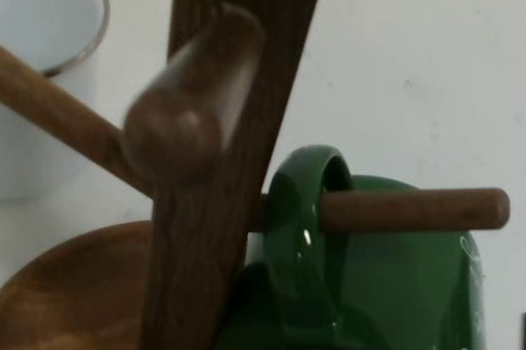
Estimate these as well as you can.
1. What's farther from the viewpoint: the green mug or the white cup?
That would be the white cup.
2. what depth is the low peg at
In millimetres, please. No need to be exact.
It's about 160 millimetres away.
3. What is the real-world size of the low peg at its longest? In millimetres, please. No need to be exact.
Looks like 42 millimetres.
4. Estimate the distance between the camera and the brown wooden mug tree. In millimetres, please. No need to be exact.
Depth: 158 millimetres.
